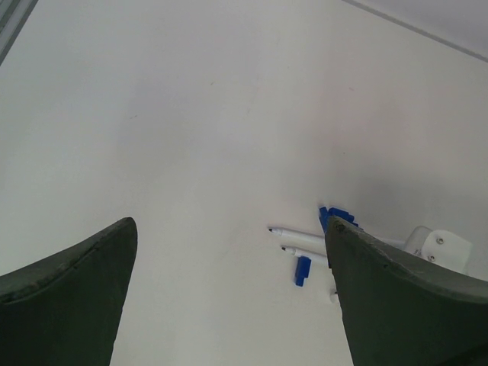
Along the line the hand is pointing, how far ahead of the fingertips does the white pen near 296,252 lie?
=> 4.2 inches
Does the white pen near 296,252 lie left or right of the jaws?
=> right
